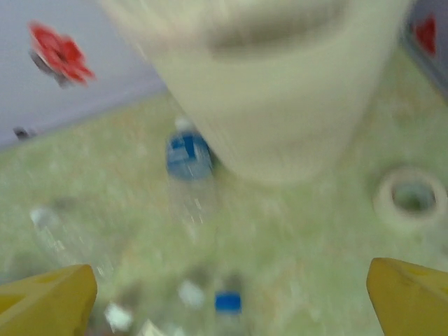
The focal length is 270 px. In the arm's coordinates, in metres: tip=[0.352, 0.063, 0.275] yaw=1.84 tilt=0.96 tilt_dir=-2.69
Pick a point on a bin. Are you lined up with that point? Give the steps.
Bin: pixel (280, 91)
Spot straight below the gripper: (288, 305)
Gap right in the picture: about 0.026 m (measured parallel to the ground, though from here the point appears left of the landing spot)
Gap up in the picture: about 0.131 m
Picture right, in the arm's axes = (cos(yaw), sin(yaw)) = (cos(1.84), sin(1.84)) = (-0.266, 0.964)
Picture up, in the arm's axes = (-sin(yaw), cos(yaw)) = (-0.964, -0.266)
Move = gap right * picture right + gap up * picture up = 0.026 * (-0.266, 0.964) + 0.131 * (-0.964, -0.266) = (-0.133, -0.010) m
New position = tip + move = (0.352, 0.063) + (-0.133, -0.010) = (0.219, 0.053) m
Distance to move = sqrt((-0.133)^2 + (-0.010)^2) = 0.133 m
Lined up (within 0.02 m)? 0.133 >= 0.02, so no
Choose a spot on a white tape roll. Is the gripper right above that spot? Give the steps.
White tape roll: pixel (411, 198)
Spot straight below the gripper: (288, 305)
Gap right in the picture: about 0.153 m
Gap up in the picture: about 0.103 m
Picture right, in the arm's axes = (cos(yaw), sin(yaw)) = (cos(1.84), sin(1.84)) = (-0.266, 0.964)
Picture up, in the arm's axes = (-sin(yaw), cos(yaw)) = (-0.964, -0.266)
Move = gap right * picture right + gap up * picture up = 0.153 * (-0.266, 0.964) + 0.103 * (-0.964, -0.266) = (-0.140, 0.120) m
New position = tip + move = (0.352, 0.063) + (-0.140, 0.120) = (0.212, 0.183) m
Distance to move = sqrt((-0.140)^2 + 0.120^2) = 0.184 m
Lined up (within 0.02 m)? 0.184 >= 0.02, so no
